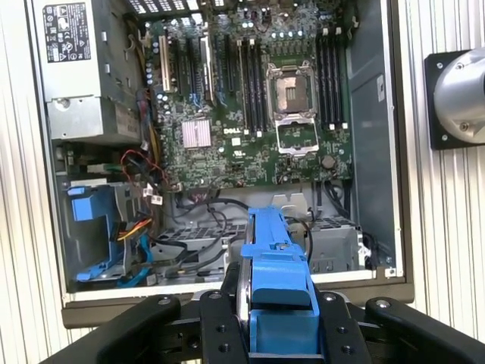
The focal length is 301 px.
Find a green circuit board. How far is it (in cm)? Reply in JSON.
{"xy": [250, 113], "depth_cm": 48.4}
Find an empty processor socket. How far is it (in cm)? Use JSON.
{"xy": [292, 91], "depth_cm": 48.3}
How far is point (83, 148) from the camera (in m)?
0.393
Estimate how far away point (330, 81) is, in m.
0.482
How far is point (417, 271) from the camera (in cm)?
52.3
